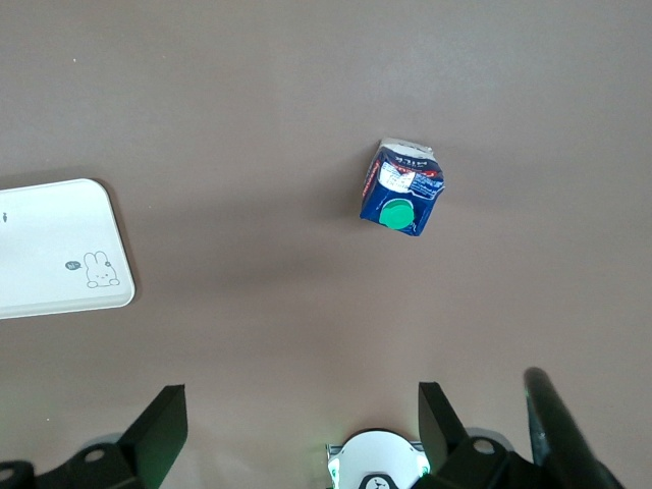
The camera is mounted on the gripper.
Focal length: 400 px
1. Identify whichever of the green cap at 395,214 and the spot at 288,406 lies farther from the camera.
spot at 288,406
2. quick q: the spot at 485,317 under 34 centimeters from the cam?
no
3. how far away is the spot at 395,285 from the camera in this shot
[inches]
24.8
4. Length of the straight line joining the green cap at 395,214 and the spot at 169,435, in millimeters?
304
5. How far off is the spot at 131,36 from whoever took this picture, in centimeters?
55.3
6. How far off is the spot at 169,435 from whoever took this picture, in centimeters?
13.3
